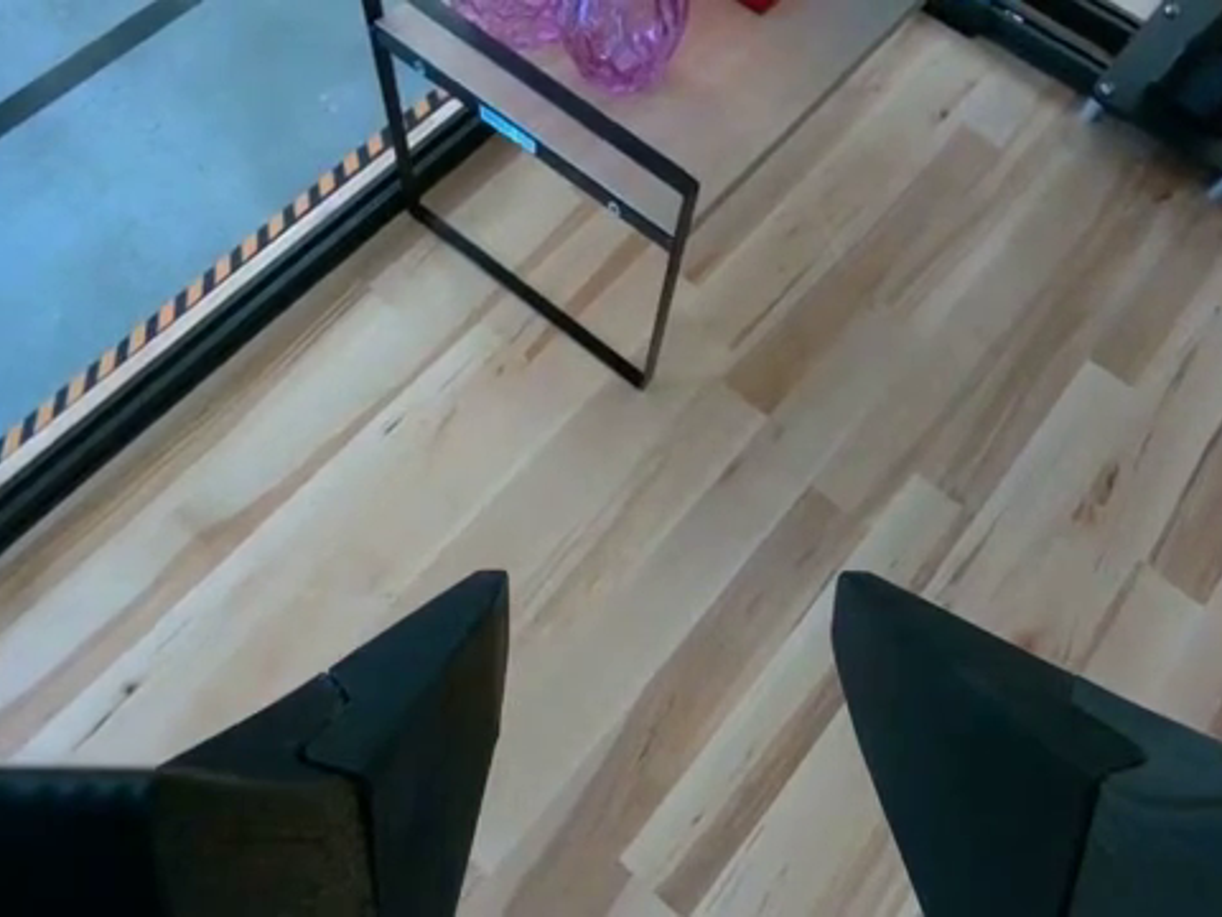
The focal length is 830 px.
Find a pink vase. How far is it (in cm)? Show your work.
Position in the image: (622, 47)
Opposite edges: (566, 47), (675, 47)
Apparent span = 675 − 566 = 109 px
Real span ≈ 5.2 cm
Depth = focal length × real span / apparent span = 830 × 5.2 / 109 = 39.6 cm
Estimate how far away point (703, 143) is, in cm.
39.9
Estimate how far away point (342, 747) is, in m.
0.062
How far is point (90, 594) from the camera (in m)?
0.450
